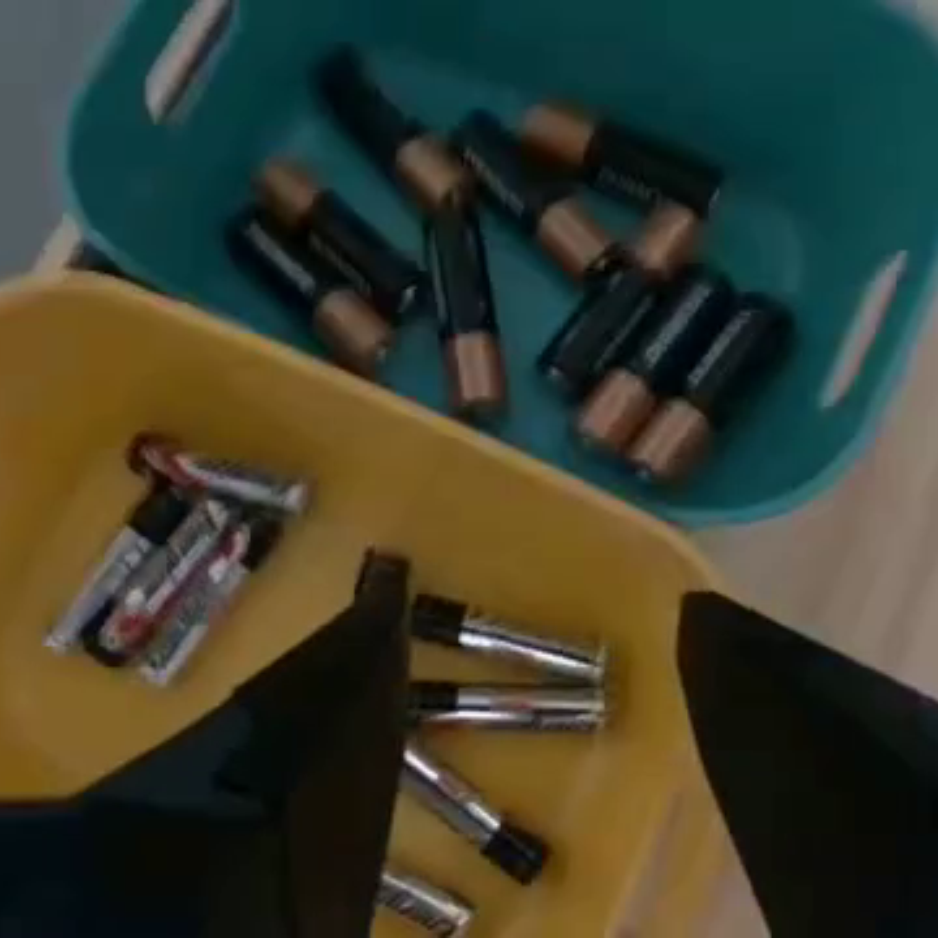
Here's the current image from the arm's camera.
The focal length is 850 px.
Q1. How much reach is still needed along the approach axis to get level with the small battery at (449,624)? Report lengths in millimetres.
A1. ~63 mm

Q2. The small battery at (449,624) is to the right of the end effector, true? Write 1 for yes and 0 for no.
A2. 0

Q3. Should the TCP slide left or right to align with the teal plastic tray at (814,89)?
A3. right

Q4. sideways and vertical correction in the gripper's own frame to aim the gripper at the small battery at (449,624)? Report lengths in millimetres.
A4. 14 mm left and 36 mm down

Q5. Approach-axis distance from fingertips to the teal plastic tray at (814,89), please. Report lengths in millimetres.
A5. ~87 mm

